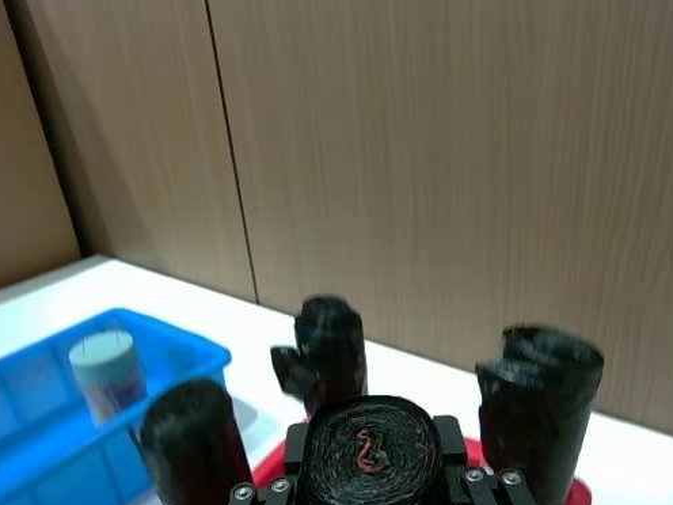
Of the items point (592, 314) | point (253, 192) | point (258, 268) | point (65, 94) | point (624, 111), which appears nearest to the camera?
point (624, 111)

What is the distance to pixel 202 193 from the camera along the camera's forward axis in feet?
2.212

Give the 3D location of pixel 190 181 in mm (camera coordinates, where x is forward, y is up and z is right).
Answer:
(683, 89, -182)

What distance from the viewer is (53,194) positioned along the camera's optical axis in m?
0.858

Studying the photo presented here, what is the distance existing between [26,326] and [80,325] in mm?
245

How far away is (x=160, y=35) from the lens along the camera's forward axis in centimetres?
62.0

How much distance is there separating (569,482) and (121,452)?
0.296m

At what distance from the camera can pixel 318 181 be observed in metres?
0.547

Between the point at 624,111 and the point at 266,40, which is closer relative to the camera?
the point at 624,111

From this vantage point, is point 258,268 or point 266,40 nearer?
point 266,40

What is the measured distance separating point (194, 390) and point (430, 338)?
332 mm

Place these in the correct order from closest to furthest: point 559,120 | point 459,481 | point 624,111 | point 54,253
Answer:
point 459,481 → point 624,111 → point 559,120 → point 54,253

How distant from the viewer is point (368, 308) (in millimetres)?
565

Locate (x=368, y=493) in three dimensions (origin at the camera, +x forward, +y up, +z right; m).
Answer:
(0.128, -0.059, 0.008)

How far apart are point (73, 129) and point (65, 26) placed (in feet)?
0.482

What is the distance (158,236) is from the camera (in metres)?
0.779

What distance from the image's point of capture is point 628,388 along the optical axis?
411 millimetres

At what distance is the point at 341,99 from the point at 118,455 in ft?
1.130

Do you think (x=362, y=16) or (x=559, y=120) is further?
(x=362, y=16)

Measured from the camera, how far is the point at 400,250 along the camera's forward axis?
510 millimetres

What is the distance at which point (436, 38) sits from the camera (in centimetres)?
41.6

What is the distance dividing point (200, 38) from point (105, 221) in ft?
1.308

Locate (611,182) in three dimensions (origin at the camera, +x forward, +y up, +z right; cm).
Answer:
(36.9, 4.9, 19.4)
